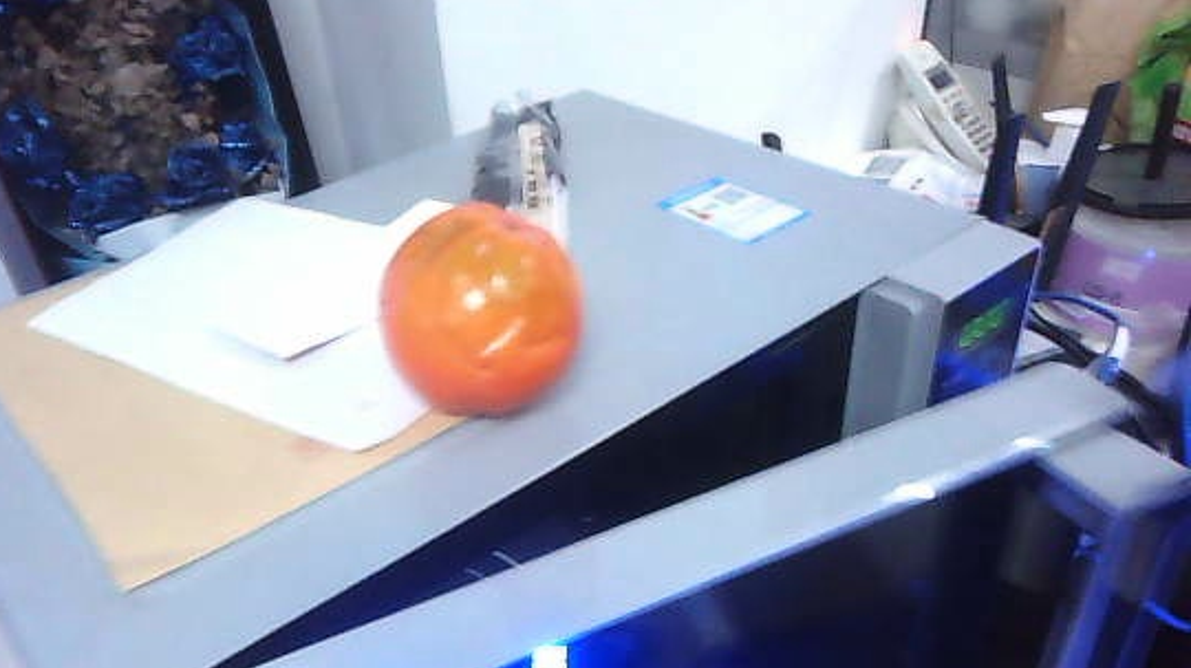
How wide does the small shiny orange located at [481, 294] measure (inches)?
approx. 2.9 in

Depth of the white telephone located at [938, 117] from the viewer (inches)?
approx. 41.0 in

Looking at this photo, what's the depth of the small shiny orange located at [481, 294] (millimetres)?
approx. 345 mm

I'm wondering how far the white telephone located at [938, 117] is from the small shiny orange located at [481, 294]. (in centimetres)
approx. 87.2 cm

